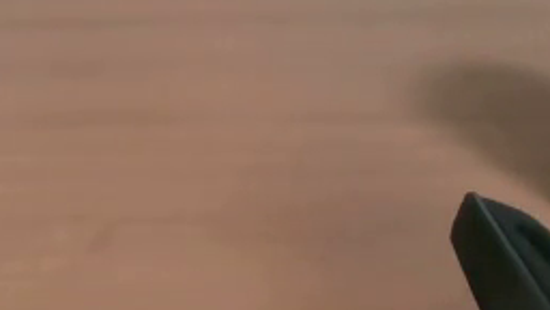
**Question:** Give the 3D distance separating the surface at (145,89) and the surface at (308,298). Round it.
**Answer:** The distance separating the surface at (145,89) and the surface at (308,298) is roughly 12 inches.

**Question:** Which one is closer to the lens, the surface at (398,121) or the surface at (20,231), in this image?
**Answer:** When the surface at (398,121) and the surface at (20,231) are compared by distance to the camera, the closer is the surface at (20,231).

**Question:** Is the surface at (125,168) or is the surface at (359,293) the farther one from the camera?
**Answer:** Of the surface at (125,168) and the surface at (359,293), the more distant from the viewpoint is the surface at (125,168).

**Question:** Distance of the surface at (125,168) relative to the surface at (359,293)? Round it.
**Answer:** The vector from the surface at (359,293) to the surface at (125,168) has a length of 8 inches.

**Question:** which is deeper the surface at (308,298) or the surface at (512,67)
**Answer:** In this photo, of the surface at (308,298) and the surface at (512,67), the more distant one is the surface at (512,67).

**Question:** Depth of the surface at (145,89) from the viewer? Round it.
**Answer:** The surface at (145,89) is at a depth of 26 inches.

